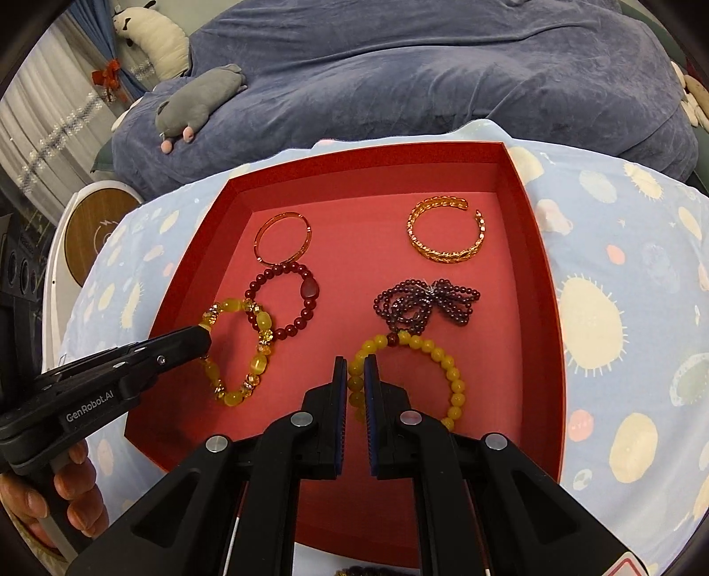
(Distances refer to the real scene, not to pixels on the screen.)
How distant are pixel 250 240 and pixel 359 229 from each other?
108mm

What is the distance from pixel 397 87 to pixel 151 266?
25.44 inches

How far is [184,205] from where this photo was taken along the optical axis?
13.47 inches

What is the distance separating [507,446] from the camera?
0.061 meters

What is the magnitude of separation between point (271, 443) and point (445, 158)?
0.204m

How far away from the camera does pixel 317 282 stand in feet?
0.650

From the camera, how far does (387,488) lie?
0.397 feet

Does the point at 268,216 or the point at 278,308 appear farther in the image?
the point at 268,216

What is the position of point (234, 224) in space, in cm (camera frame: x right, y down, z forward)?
(-11.8, -7.1, 24.1)

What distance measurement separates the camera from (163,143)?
0.732 meters

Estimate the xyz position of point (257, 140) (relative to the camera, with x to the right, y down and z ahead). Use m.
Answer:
(-0.291, -0.467, 0.682)

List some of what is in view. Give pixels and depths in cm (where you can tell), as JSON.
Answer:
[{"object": "dark red bead bracelet", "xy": [306, 290]}, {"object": "red tray", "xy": [538, 247], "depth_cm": 11.5}, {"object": "yellow crystal bracelet", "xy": [262, 323]}, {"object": "yellow bead bracelet", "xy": [437, 354]}]

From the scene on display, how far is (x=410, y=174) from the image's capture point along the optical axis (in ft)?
0.652

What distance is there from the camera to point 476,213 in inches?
7.03

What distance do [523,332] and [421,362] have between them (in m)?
0.063

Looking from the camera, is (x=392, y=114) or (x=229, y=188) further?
(x=392, y=114)

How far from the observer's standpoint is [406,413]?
0.263ft

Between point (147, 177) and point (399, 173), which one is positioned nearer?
point (399, 173)
